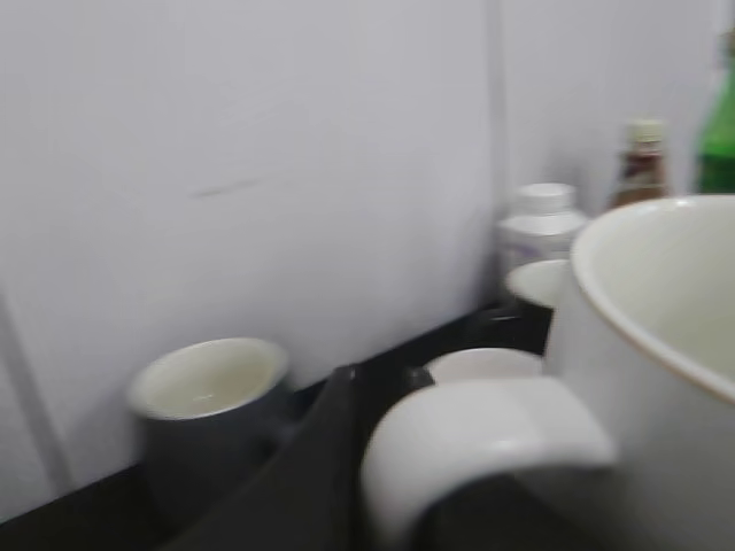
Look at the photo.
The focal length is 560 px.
Operator: Between pixel (x=18, y=87) and pixel (x=422, y=338), how far is it (cm)? Reply in plain English.
Robot: 31.8cm or so.
Operator: Pixel (x=18, y=87): more than 20cm from the lens or not? (yes/no)
Robot: yes
Operator: Would you say pixel (x=169, y=223) or pixel (x=623, y=90) is farther from the camera? Reply in plain English.
Robot: That would be pixel (x=623, y=90).
Operator: What distance is there between pixel (x=637, y=53) and pixel (x=623, y=90) (cm)? Reply in plain English.
Robot: They're about 3.8cm apart.
Operator: how far pixel (x=169, y=223) from pixel (x=33, y=287)
(in cm) Reply in plain English.
Robot: Looks like 7.6cm.
Operator: Given pixel (x=33, y=287) and pixel (x=346, y=84), return the one farther from the camera. Reply in plain English.
Robot: Pixel (x=346, y=84) is the farther one.
Operator: Depth estimate for pixel (x=637, y=53), please. (in cm) Reply in plain English.
Robot: About 55.7cm from the camera.
Operator: Find the depth of pixel (x=422, y=338). (in cm) Reply in plain English.
Robot: Looks like 46.0cm.
